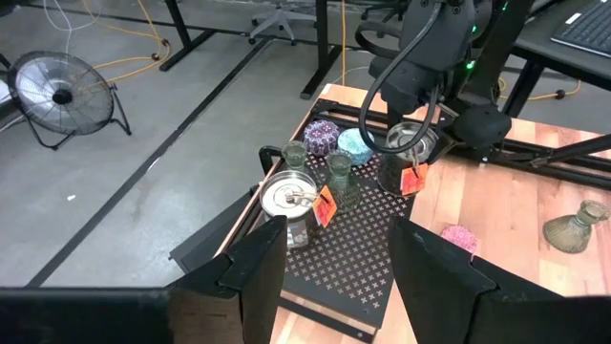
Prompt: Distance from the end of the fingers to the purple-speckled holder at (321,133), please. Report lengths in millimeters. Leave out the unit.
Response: 444

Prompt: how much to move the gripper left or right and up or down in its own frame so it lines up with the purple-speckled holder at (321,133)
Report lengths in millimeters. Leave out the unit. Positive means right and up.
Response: 11, -61

